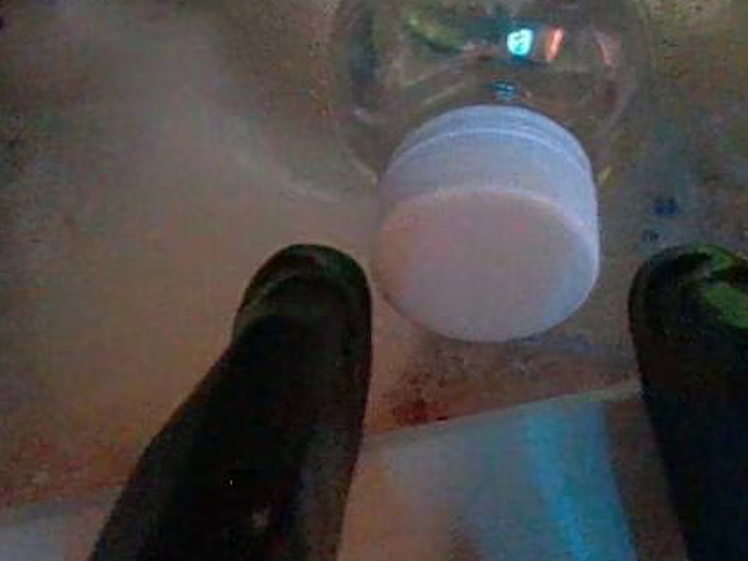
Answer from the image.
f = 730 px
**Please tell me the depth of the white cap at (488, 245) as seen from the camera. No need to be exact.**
9 cm

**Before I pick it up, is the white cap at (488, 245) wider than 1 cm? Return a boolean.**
True

